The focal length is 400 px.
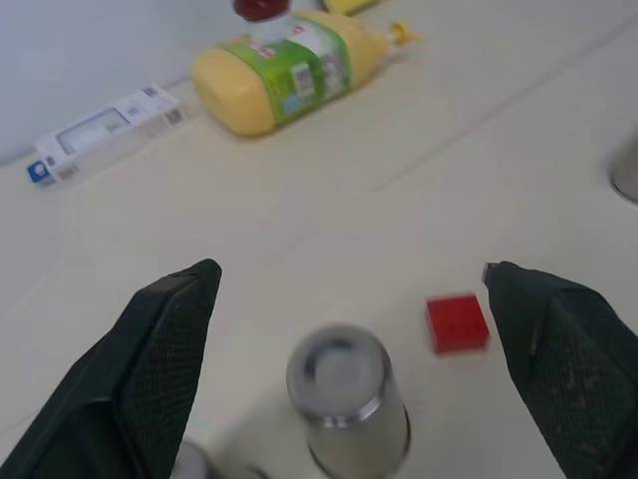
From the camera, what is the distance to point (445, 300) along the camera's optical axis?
0.770 ft

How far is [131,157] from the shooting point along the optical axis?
48.2 centimetres

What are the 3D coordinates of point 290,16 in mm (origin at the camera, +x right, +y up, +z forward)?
(-32, 245, 425)

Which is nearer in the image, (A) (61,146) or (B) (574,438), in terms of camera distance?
(B) (574,438)

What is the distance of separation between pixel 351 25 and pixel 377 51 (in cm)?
4.0

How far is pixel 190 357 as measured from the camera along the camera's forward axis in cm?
8.0

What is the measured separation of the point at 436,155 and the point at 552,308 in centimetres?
31.1

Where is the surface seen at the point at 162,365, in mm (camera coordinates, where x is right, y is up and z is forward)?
(-27, -21, 67)

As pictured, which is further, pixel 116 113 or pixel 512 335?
pixel 116 113

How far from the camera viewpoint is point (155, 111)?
1.581ft

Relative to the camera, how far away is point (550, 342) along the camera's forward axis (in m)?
0.072

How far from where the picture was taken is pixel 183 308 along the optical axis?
7.7 centimetres

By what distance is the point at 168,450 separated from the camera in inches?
2.72

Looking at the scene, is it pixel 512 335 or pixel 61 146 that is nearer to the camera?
pixel 512 335

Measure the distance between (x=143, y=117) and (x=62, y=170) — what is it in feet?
0.362

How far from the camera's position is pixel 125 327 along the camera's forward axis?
6.6cm

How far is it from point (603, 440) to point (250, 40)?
1.507ft

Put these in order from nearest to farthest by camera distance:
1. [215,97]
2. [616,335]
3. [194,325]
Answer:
[616,335], [194,325], [215,97]

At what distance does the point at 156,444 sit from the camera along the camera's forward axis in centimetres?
6.4

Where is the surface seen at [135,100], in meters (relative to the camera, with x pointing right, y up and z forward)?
(-0.244, 0.186, 0.515)

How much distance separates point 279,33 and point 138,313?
1.405 feet

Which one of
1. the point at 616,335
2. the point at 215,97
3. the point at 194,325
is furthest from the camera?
the point at 215,97
